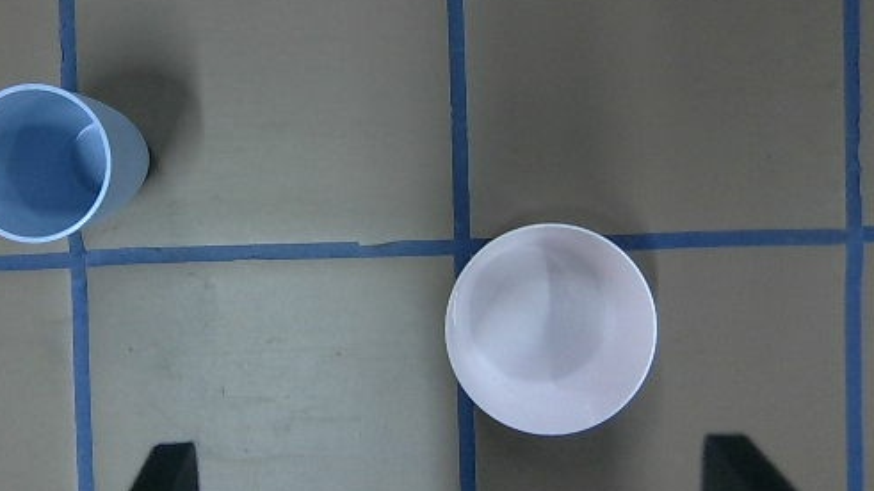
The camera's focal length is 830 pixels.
sideways offset of the cup @ (48, 159) from fingertips (cm): left 21.4
TCP approach distance the cup @ (48, 159) (cm): 33.8
the cup @ (48, 159) height off gripper centerline, wrist view (cm): up 2.1
